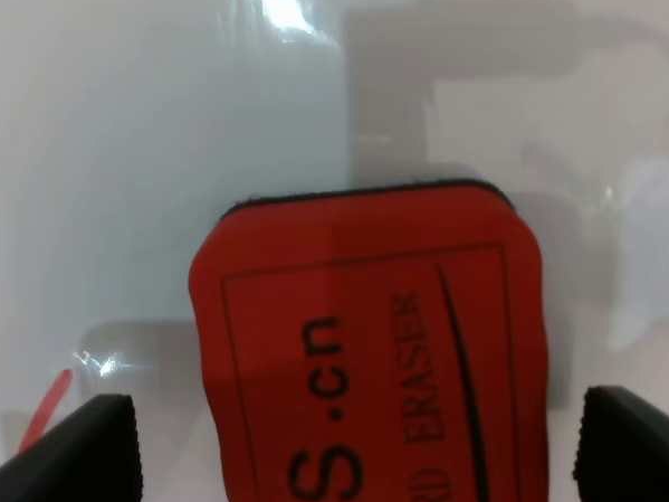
From this vantage point, how far off is the eraser located at (365,357)? A rough figure will do. 11 centimeters.
Which of the point at (437,389) and the short red stroke located at (42,411) is at the greater distance from the camera? The short red stroke located at (42,411).
How far away does the point at (25,251) sit from the point where this was shot? A rough figure will do. 13 centimeters.
Distance of the eraser located at (365,357) relative to the point at (25,251)? A rough figure will do. 7 centimeters.
Distance from camera to the point at (529,302): does it exceed 18 centimeters? Return a boolean. False
Camera-to-point at (593,128) range? A rough figure will do. 12 centimeters.
Where along the depth axis is the point at (478,0), counting from the camera? A rough figure will do. 11 centimeters.
